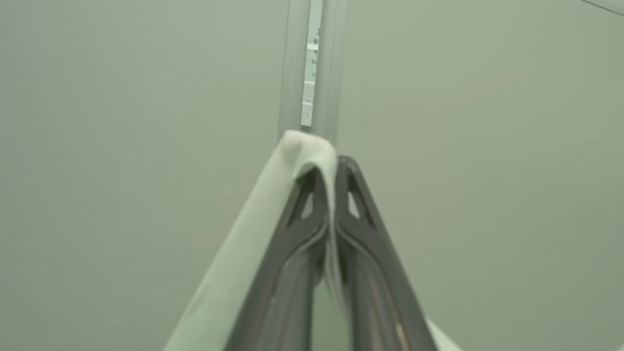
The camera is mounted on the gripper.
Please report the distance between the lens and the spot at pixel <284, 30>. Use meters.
Roughly 0.502 meters.
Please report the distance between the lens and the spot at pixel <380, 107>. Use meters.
Roughly 0.553 meters.
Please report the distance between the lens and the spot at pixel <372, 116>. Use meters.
Roughly 0.548 meters.
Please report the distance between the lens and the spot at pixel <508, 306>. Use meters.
Roughly 0.628 meters.
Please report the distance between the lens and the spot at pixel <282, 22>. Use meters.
Roughly 0.500 meters.
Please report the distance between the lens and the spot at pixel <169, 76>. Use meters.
Roughly 0.466 meters.
